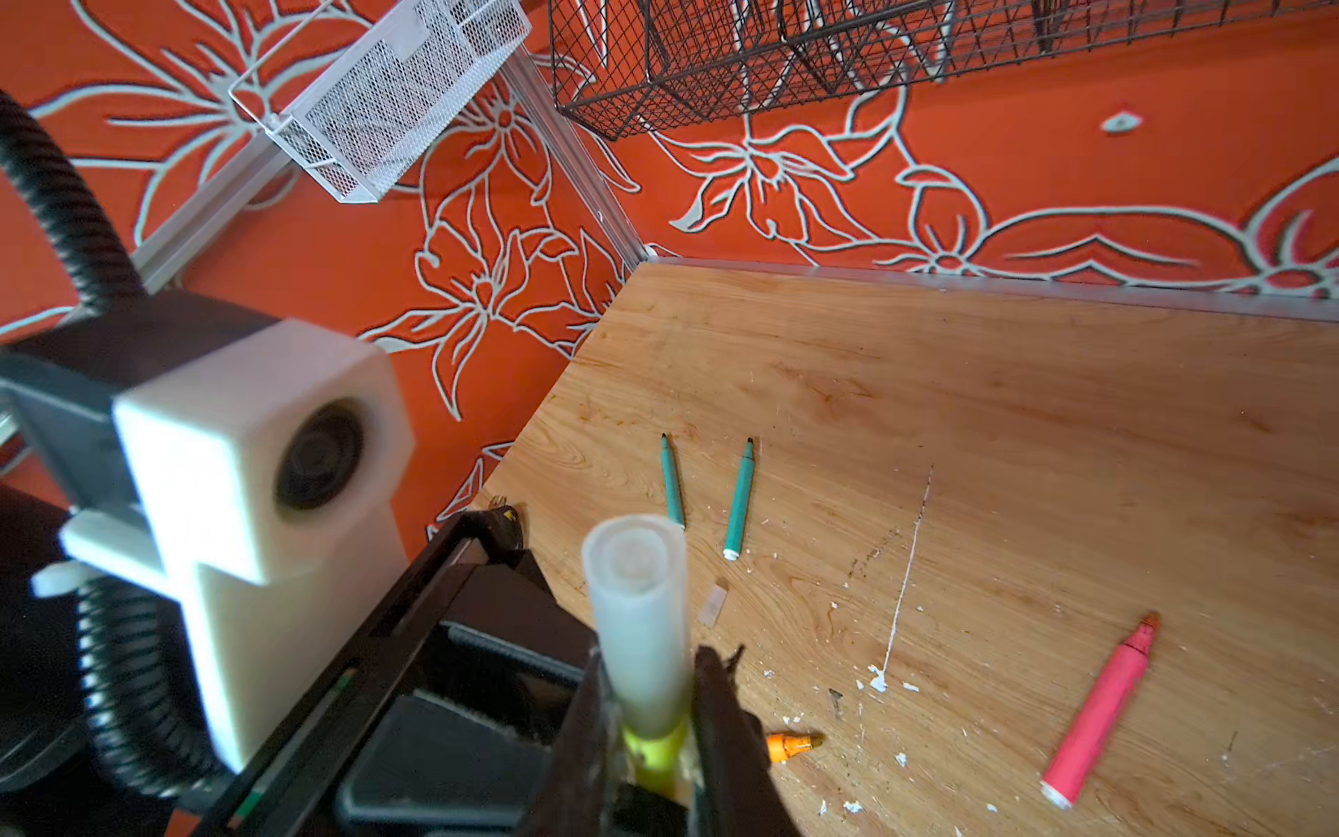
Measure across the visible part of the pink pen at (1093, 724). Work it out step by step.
True size ≈ 12.7 cm
Opposite edges: (1052, 802), (1154, 611)
Size in the image = √((1154 − 1052)² + (802 − 611)²) = 217 px
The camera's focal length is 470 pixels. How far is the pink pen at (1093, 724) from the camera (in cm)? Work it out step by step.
Distance = focal length × true size ÷ size in the image = 470 × 12.7 ÷ 217 = 27.5 cm
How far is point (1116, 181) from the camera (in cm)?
37.2
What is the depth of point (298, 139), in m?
0.452
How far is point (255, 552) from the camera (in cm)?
6.9
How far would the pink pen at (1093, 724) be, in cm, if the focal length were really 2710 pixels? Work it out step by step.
Distance = focal length × true size ÷ size in the image = 2710 × 12.7 ÷ 217 = 158.6 cm
